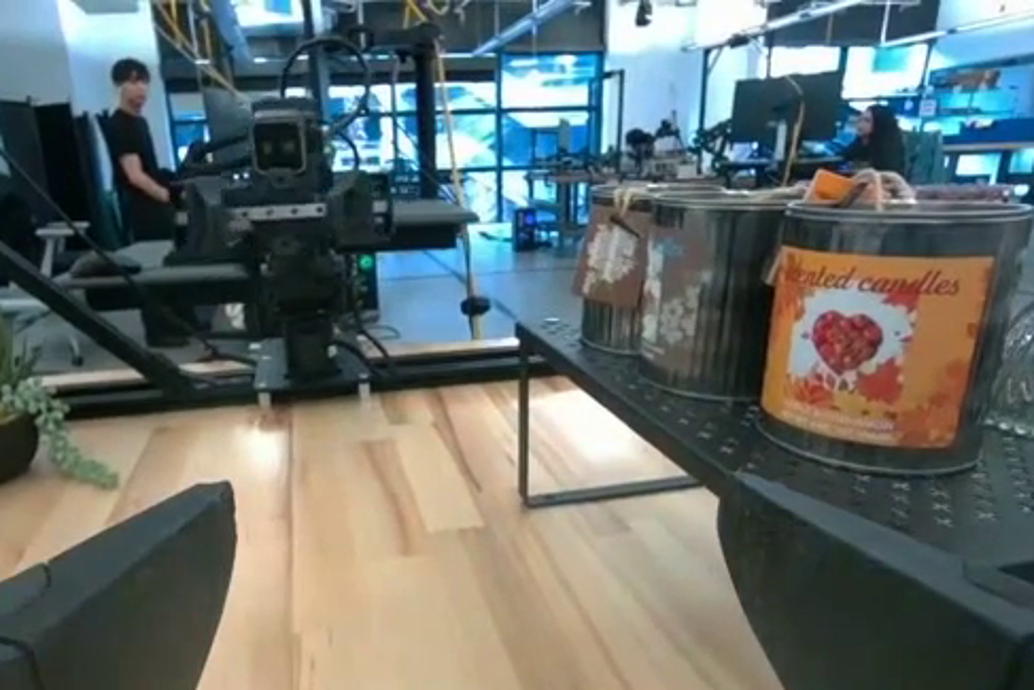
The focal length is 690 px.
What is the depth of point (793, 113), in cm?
417.7
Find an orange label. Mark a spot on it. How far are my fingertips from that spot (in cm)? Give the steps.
Where the fingertips would meet: at (486, 503), depth ≈ 10.9 cm
Orange label: at (875, 328), depth ≈ 23.3 cm
Forward = object depth - fingertip depth = 23.3 - 10.9 = 12.4 cm
Right of the fingertips ≈ 14.5 cm
Down from the fingertips ≈ -3.8 cm
Straight-line distance = √(forward² + right² + down²) = √(12.4² + 14.5² + (-3.8)²) = 19.5 cm
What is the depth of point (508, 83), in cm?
457.3
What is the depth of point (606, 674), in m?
0.344
